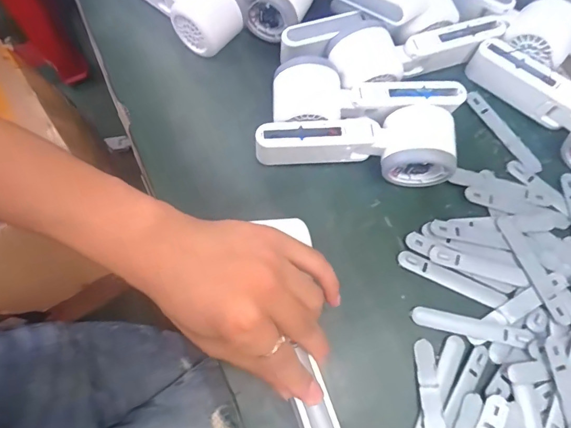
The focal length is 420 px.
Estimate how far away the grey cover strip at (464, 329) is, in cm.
34.0
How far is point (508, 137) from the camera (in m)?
0.402
